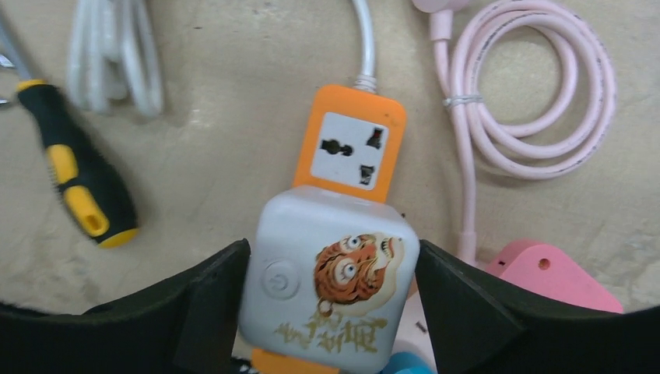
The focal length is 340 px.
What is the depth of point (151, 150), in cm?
20.2
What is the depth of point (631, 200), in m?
0.204
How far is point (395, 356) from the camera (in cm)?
17.9
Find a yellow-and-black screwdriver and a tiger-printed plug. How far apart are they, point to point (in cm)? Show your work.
Yellow-and-black screwdriver: at (90, 187), depth ≈ 17.7 cm
Tiger-printed plug: at (333, 260), depth ≈ 11.2 cm
Offset in the image plane ≈ 13.2 cm
Depth offset = 17.7 - 11.2 = 6.5 cm
Distance = √(offset in the image plane² + depth offset²) = √(13.2² + 6.5²) = 14.7 cm
